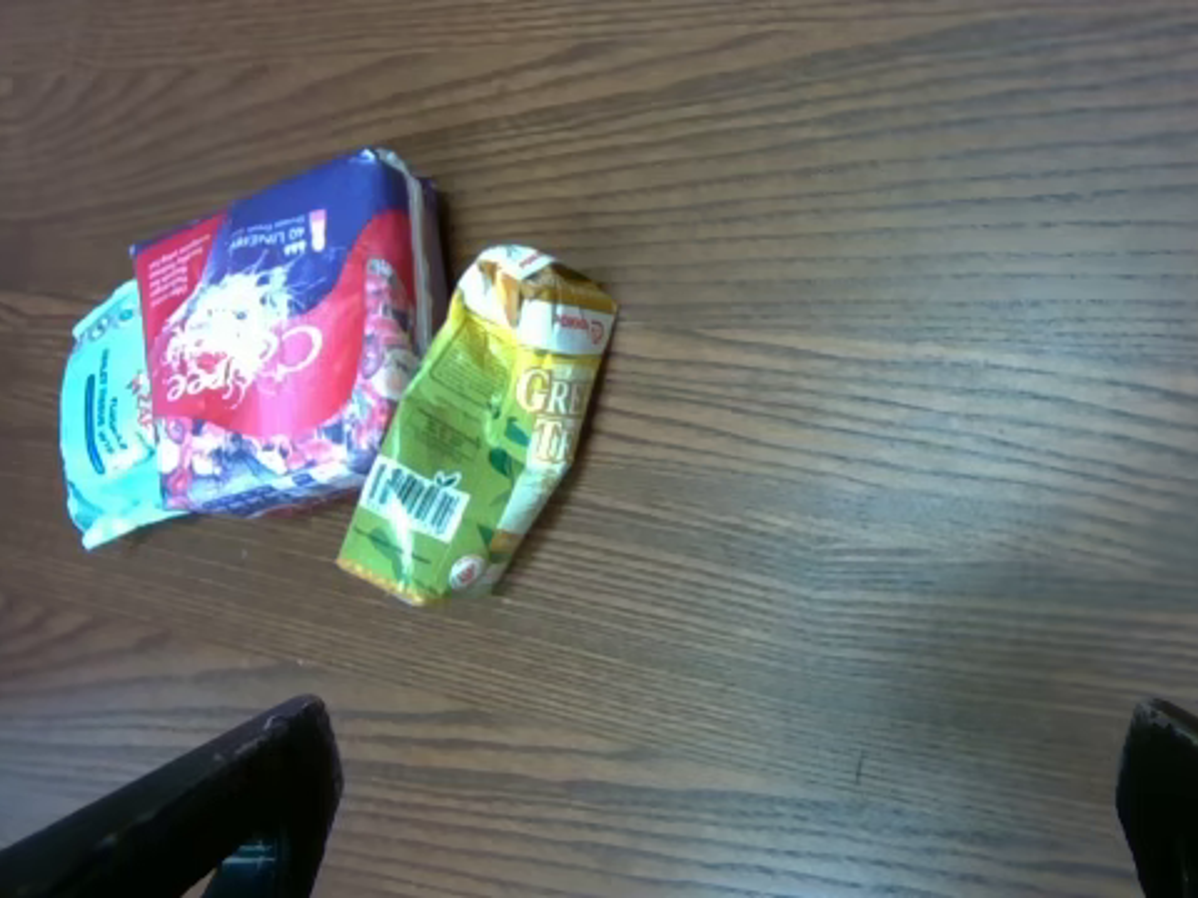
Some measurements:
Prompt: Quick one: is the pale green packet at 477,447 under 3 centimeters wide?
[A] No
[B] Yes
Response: A

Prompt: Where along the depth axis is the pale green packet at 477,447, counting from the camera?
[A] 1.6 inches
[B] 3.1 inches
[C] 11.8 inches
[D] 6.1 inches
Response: C

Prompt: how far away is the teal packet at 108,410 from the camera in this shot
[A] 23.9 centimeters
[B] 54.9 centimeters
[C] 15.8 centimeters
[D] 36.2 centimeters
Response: D

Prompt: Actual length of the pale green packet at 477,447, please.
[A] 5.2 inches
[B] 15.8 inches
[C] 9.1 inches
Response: A

